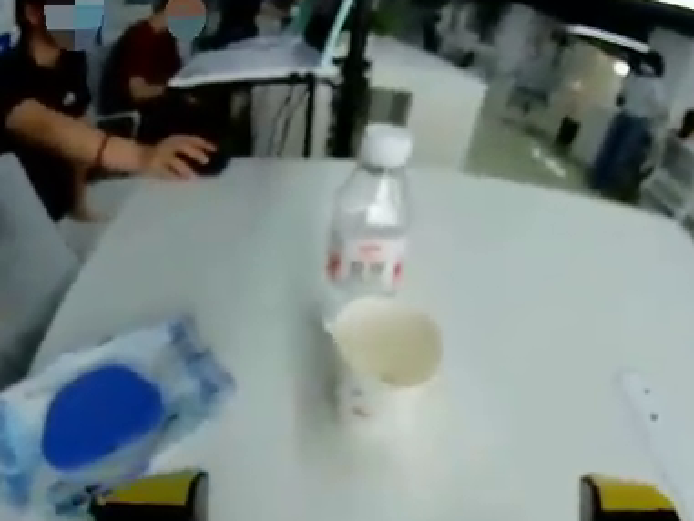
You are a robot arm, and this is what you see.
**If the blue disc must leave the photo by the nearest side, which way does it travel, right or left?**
Left

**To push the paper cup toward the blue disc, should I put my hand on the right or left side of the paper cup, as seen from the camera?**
Right

